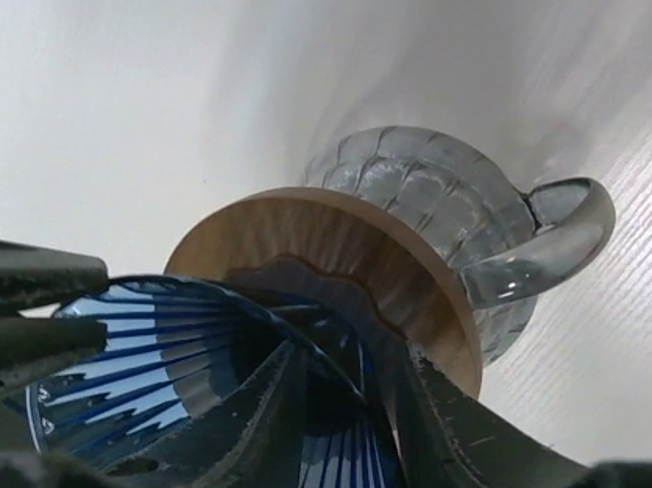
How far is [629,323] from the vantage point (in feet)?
0.784

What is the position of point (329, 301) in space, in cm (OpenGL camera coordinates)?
(0.1, -1.4, -14.9)

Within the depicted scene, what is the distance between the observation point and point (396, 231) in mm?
151

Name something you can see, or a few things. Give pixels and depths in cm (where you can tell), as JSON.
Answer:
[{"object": "ribbed blue glass dripper", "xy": [145, 359]}, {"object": "round wooden collar", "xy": [317, 234], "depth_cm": 15.3}, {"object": "faceted clear carafe", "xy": [418, 195]}]

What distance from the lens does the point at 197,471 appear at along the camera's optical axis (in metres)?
0.073

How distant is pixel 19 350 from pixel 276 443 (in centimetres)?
5.3

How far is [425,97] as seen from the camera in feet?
0.792

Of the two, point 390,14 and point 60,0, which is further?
point 60,0

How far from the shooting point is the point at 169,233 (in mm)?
310

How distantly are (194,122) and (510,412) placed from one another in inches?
7.72

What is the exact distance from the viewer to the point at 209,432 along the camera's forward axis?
0.292ft

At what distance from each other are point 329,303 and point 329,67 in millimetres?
134

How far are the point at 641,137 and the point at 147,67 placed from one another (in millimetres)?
209

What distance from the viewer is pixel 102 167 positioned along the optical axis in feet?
1.024

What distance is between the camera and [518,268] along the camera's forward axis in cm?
17.2

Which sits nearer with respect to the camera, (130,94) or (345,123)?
(345,123)

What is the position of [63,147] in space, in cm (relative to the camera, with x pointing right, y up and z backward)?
(-13.2, 4.8, -31.7)

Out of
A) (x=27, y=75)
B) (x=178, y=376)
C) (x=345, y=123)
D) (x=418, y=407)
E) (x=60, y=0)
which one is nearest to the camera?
(x=418, y=407)
